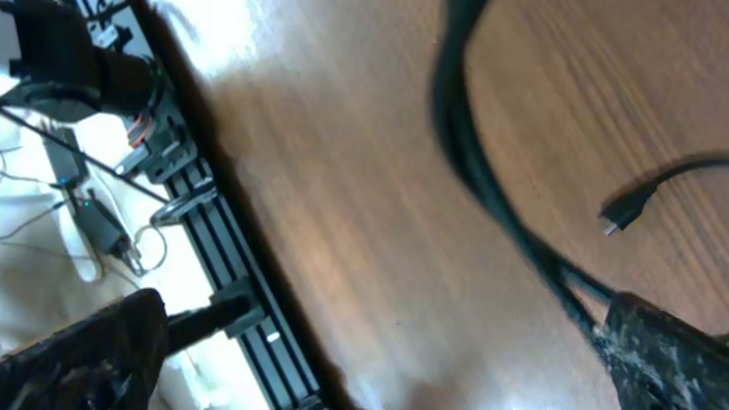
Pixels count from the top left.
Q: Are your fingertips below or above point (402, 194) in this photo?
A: below
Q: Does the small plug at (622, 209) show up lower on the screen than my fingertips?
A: no
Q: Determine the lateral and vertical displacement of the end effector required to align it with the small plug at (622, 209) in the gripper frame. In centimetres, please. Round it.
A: right 18 centimetres; down 11 centimetres
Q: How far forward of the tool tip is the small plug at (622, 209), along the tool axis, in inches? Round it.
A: 9 inches
